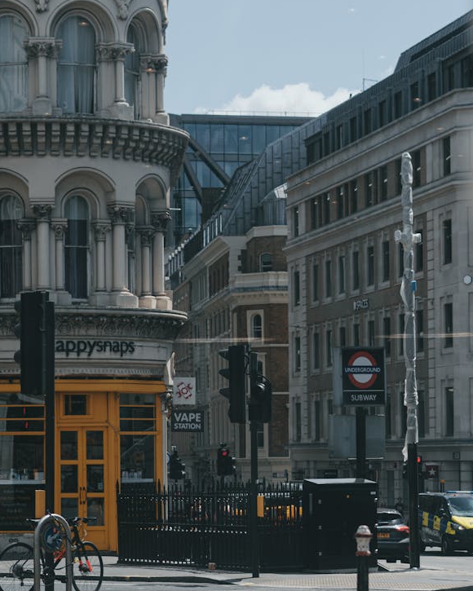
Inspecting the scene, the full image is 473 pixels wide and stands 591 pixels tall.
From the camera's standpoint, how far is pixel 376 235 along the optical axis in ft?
247

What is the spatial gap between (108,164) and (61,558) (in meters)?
18.8

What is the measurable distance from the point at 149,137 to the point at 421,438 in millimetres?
35298

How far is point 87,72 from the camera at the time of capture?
135 feet

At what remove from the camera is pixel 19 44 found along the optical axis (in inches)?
1612

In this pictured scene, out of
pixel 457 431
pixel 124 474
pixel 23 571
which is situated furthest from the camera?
pixel 457 431

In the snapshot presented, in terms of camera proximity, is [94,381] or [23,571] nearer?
[23,571]

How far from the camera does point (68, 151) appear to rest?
41.0 metres

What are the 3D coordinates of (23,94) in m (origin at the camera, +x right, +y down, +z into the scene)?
(-5.34, -5.04, 41.06)

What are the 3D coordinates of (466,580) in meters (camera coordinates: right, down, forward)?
(4.18, 5.20, 29.97)

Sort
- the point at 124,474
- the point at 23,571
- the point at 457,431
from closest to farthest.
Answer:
the point at 23,571
the point at 124,474
the point at 457,431

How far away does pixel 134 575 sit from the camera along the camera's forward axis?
31.0 meters

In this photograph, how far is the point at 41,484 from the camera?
39.2 meters

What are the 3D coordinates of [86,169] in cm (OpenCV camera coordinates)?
(-377, -317, 4118)

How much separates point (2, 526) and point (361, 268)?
41869mm

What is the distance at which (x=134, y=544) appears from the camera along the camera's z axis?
3480 cm

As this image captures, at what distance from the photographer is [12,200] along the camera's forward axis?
41.7 m

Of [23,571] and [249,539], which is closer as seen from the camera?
[23,571]

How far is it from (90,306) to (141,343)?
171 centimetres

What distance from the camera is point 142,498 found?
34.6 metres

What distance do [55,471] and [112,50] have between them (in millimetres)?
10531

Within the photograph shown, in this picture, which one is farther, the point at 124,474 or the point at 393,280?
the point at 393,280

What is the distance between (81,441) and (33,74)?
911cm
